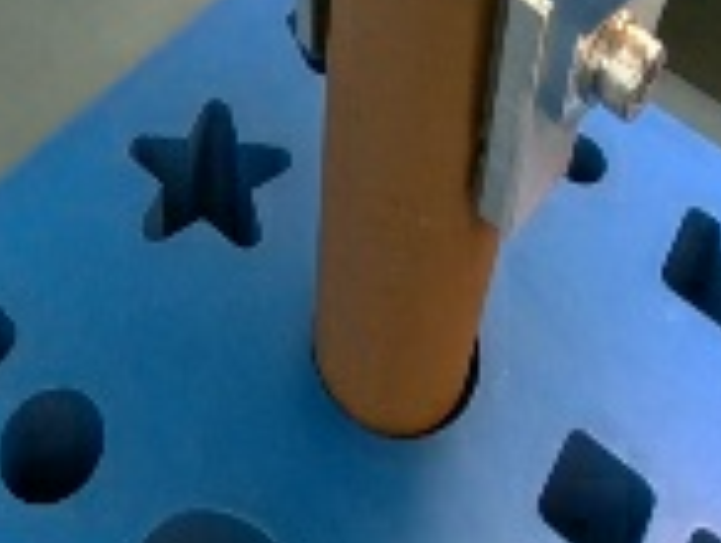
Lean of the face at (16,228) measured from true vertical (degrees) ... 89
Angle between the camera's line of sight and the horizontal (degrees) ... 49
